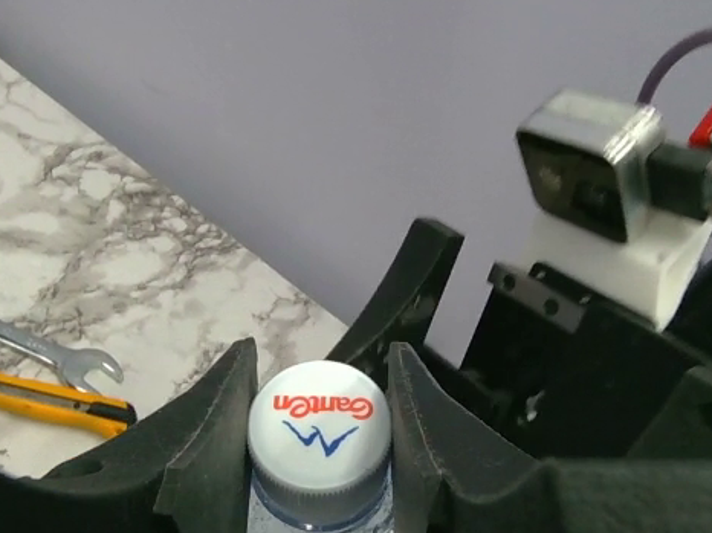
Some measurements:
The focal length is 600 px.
Report the depth value at point column 456, row 132. In m, please. Looks like 0.641 m.
Report the depth value at point column 176, row 113. In m, please. Looks like 0.737 m.
Report the depth value at point column 313, row 248. In m, please. Looks like 0.762 m.
Report the depth value at point column 26, row 408. In m, please. Looks like 0.450 m.
Report the depth value at point column 265, row 136. In m, please. Looks like 0.714 m.
Report the depth value at point column 700, row 335. In m, please. Looks like 0.231 m.
Guess how far point column 431, row 526 is from the lens. In m, please. Depth: 0.065 m.
Work out how far point column 456, row 132 is from point column 265, row 136. In m, please. I get 0.227 m.
